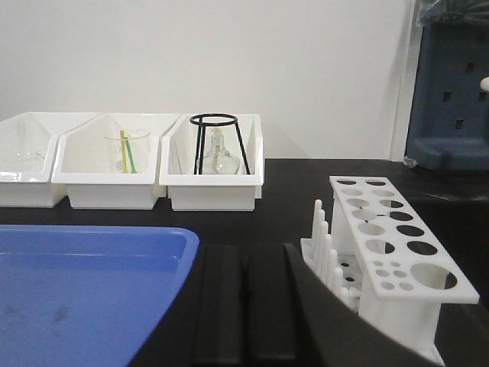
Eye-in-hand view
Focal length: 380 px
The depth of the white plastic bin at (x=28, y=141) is 0.723 m.
